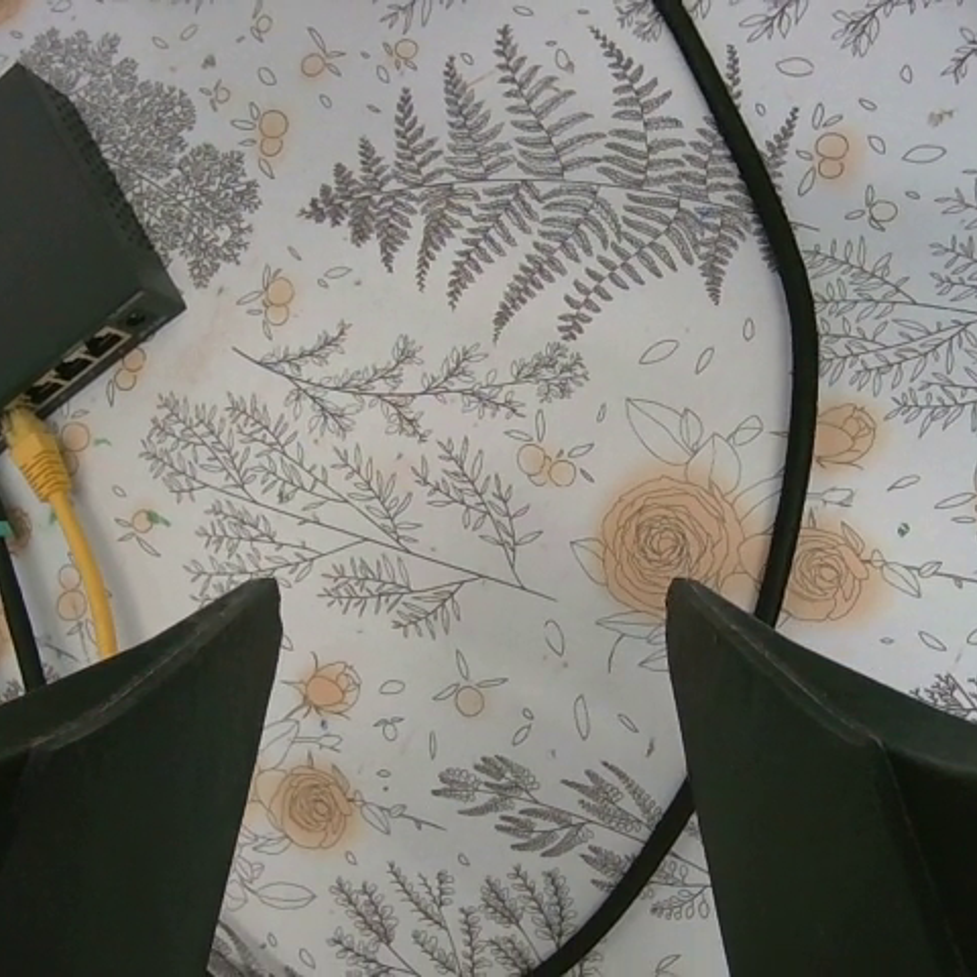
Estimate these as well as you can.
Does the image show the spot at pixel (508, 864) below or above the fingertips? The spot at pixel (508, 864) appears below the fingertips in the image.
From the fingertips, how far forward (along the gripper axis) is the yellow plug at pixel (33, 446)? The yellow plug at pixel (33, 446): 108mm.
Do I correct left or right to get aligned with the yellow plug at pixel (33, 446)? Left, no doubt.
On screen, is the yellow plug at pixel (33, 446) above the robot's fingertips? Yes.
